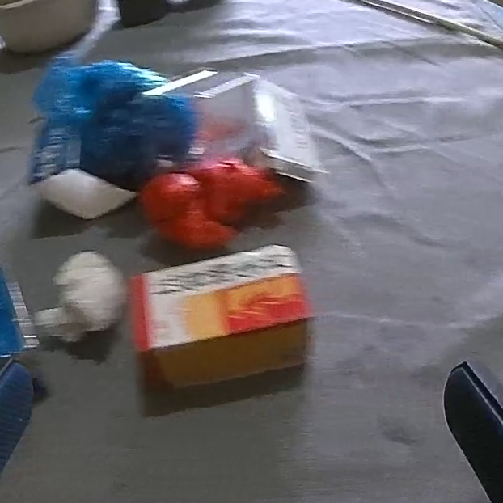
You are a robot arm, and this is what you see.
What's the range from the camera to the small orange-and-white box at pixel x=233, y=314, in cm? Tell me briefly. The distance between the lens and the small orange-and-white box at pixel x=233, y=314 is 23 centimetres.
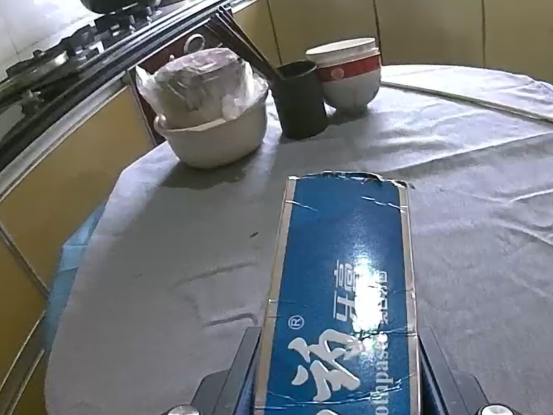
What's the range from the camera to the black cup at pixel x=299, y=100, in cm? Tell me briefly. The distance between the lens and the black cup at pixel x=299, y=100 is 59 centimetres.
